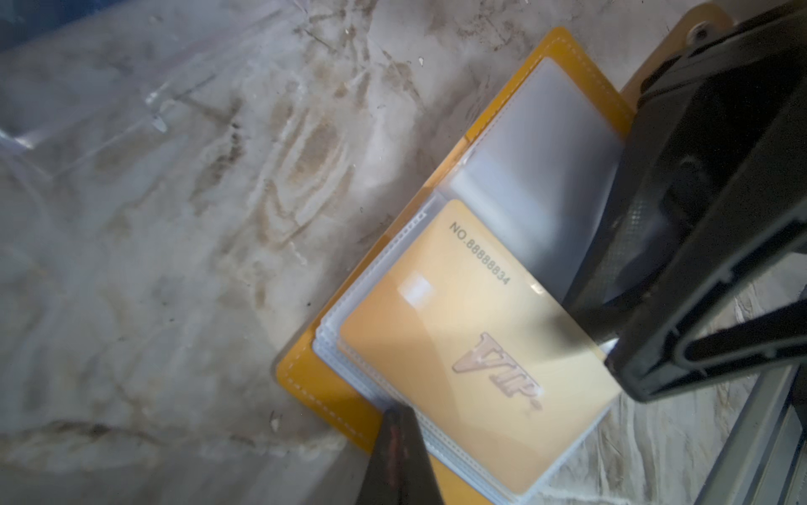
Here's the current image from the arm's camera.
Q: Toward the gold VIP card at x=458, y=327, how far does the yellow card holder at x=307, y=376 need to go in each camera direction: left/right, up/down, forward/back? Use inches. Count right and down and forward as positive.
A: [1.9, -0.6, 0.0]
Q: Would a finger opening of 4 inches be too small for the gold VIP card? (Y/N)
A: N
